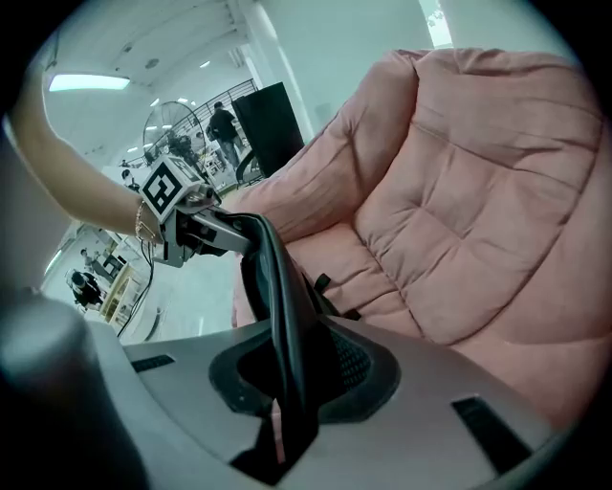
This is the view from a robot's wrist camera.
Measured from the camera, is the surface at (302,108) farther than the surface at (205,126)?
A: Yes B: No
B
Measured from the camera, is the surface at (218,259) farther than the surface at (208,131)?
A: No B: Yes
A
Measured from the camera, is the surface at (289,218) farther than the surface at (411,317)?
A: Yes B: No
A
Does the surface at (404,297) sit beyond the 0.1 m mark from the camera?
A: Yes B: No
A
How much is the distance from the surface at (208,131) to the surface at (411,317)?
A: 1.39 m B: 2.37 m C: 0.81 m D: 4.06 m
D
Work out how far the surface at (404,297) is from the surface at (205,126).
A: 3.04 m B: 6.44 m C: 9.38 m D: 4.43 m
D
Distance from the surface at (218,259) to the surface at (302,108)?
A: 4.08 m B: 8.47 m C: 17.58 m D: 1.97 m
D
